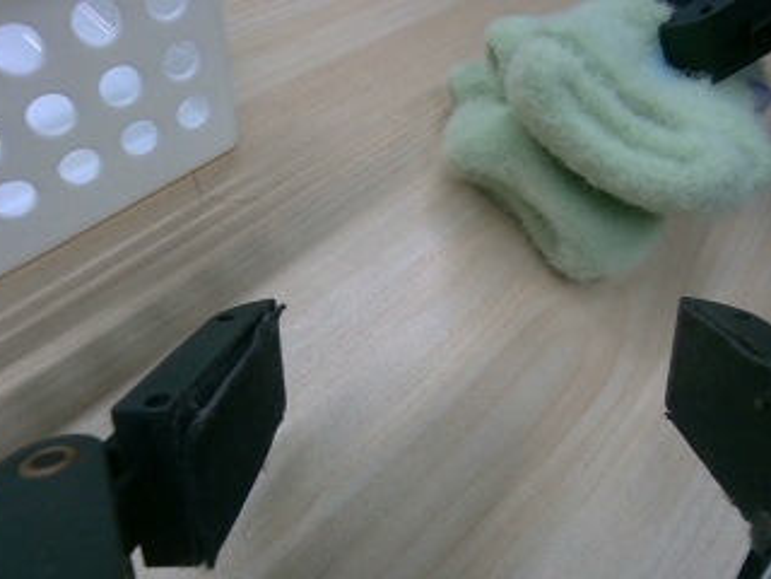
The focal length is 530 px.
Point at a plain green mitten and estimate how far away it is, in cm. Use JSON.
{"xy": [593, 235], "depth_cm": 13.8}
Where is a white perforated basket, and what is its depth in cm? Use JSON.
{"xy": [80, 95], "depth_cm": 10.7}
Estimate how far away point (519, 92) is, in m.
0.126
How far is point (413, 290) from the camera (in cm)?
14.4
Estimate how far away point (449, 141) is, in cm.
15.8
